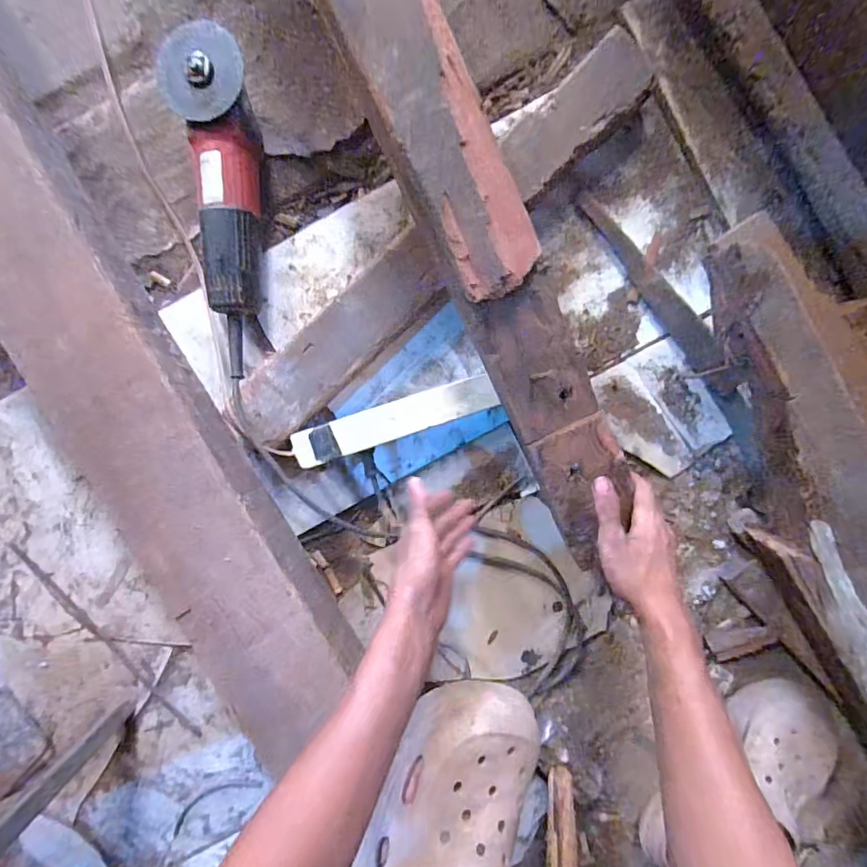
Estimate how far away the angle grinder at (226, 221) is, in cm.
50.4
